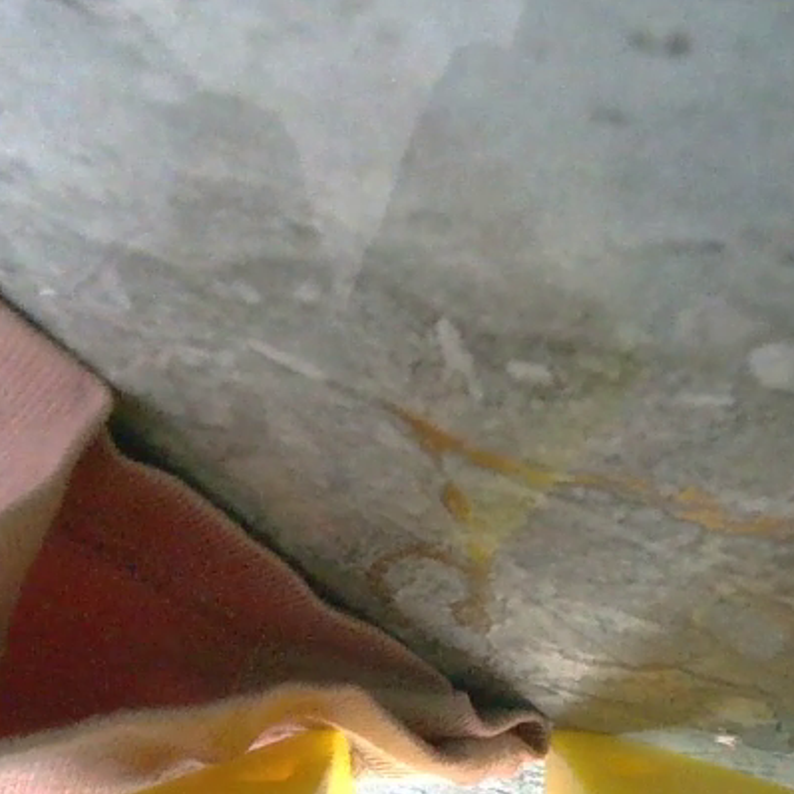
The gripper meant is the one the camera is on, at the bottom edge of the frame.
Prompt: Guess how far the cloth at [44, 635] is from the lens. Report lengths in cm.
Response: 8 cm.

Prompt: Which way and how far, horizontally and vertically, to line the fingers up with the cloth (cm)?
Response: 4 cm left, 2 cm up.

